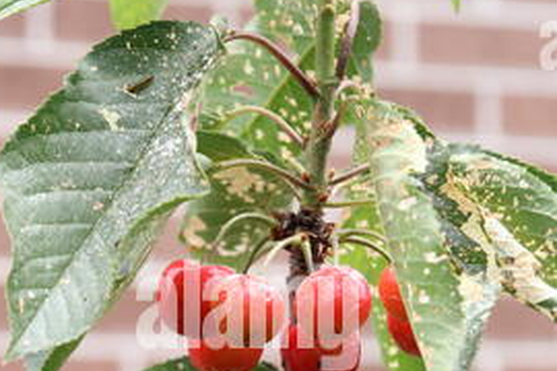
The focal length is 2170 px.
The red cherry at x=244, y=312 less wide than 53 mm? Yes
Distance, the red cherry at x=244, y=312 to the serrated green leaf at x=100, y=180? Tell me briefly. Looks like 73 mm.
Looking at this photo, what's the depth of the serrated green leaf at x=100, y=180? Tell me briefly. Estimated at 593 mm.
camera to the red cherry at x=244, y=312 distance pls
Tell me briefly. 643 mm or so.
